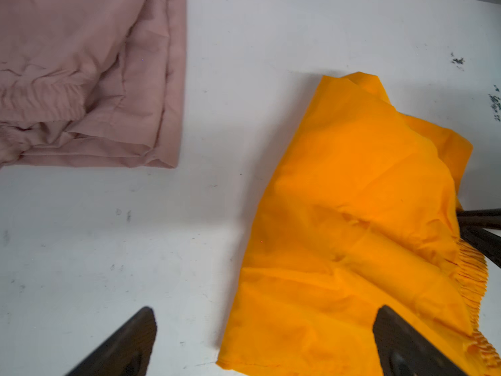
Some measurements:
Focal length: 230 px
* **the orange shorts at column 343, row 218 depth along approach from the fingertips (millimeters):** 124
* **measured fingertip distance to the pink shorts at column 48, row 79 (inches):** 9.6
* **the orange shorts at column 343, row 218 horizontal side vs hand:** right
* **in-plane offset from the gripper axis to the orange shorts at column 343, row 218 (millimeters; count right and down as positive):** 81, 37
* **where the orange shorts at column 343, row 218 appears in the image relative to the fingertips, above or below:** above
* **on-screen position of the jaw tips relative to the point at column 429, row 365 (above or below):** above
